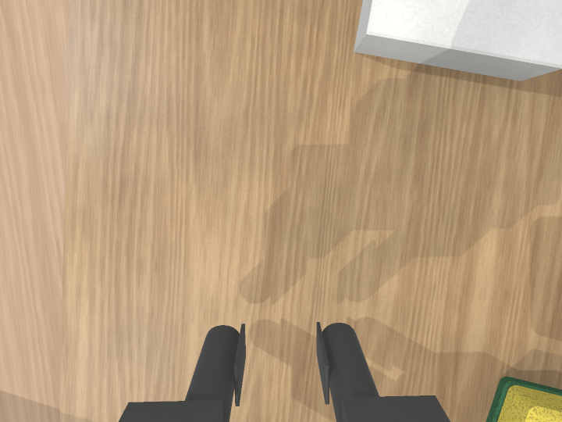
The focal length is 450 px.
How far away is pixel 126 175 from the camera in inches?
6.94

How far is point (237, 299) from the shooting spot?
183 millimetres

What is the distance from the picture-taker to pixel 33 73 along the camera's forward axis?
17.3 cm

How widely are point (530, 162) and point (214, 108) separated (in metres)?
0.123

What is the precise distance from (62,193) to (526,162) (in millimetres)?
181

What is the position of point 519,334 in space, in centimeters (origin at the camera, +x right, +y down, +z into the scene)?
(9.7, 5.0, 18.4)

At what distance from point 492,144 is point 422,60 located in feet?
0.140

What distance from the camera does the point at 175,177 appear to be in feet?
0.579

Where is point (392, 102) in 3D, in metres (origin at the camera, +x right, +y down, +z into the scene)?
(0.042, -0.041, 0.173)

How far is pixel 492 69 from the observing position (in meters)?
0.161

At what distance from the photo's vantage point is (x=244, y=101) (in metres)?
0.173

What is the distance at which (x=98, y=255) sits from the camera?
0.592 ft

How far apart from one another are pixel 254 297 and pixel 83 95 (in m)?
0.102

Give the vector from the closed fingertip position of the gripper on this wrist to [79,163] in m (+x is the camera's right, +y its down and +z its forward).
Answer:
(-0.078, -0.063, 0.015)

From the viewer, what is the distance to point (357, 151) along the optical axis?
175 millimetres

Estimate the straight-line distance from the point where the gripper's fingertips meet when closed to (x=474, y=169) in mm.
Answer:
98

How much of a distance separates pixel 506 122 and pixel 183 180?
0.126 m

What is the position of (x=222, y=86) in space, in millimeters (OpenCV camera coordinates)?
(-22, -47, 172)

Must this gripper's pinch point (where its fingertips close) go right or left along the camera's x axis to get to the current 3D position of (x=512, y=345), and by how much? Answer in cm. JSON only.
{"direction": "right", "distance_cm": 9.4}

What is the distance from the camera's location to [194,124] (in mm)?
174

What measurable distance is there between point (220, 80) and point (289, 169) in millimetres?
42
